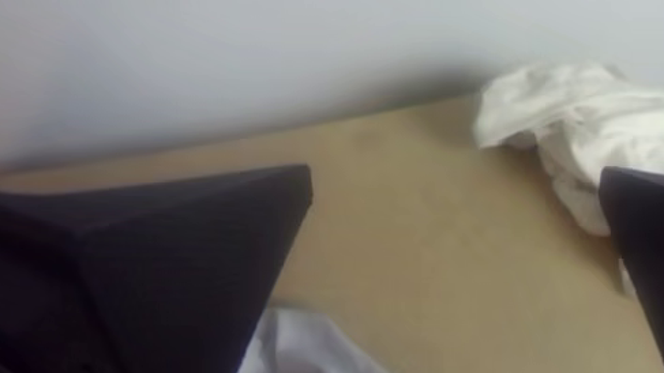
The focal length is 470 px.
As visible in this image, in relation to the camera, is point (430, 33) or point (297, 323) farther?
point (430, 33)

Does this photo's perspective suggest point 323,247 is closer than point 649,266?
No

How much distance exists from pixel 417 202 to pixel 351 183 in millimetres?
77

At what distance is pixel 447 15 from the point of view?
0.582m

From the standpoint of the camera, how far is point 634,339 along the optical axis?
27.1cm

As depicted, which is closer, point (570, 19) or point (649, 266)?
point (649, 266)

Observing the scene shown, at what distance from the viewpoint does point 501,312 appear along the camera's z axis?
1.079ft

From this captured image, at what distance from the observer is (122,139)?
0.763 metres

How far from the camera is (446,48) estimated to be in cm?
61.6

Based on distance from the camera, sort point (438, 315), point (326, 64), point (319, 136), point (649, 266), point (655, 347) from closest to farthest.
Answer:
point (649, 266) → point (655, 347) → point (438, 315) → point (319, 136) → point (326, 64)

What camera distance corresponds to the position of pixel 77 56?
0.657 meters

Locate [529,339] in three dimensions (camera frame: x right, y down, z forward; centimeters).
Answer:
(13.1, 11.8, 30.5)

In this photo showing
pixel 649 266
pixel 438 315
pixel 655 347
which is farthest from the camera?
pixel 438 315

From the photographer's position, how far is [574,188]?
1.182 feet

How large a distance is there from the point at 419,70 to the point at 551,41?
20.0cm

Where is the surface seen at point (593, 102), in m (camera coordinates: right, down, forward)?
(0.231, -0.068, 0.365)

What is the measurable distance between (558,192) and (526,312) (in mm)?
120

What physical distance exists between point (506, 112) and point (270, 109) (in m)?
0.394

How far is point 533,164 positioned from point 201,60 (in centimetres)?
47.6

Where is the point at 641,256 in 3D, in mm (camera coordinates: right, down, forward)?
(60, 18, 79)

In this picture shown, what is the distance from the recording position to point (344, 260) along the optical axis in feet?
1.348

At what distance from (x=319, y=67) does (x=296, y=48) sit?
44mm

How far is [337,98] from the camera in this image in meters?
0.683
